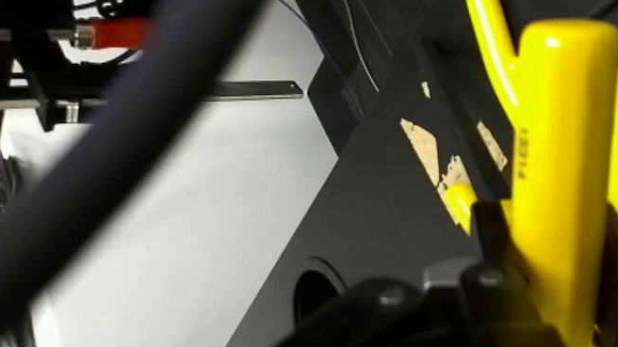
Tell me the distance from the viewpoint to the spot at pixel column 284, row 243.
Approximately 153.5 centimeters.

Tell me the distance from the viewpoint to the spot at pixel column 162, row 289.
Approximately 135.4 centimeters.

Tell me the distance from the viewpoint to the spot at pixel column 253, row 149.
Approximately 164.4 centimeters.

Tell me the distance from the viewpoint to the spot at pixel column 449, row 39.
Approximately 31.5 centimeters.

Tell me the distance from the viewpoint to the yellow T-handle hex key near column 565, row 170.
Approximately 12.9 centimeters.

Tell me the distance from the viewpoint to the spot at pixel column 479, row 160.
Approximately 30.5 centimeters.

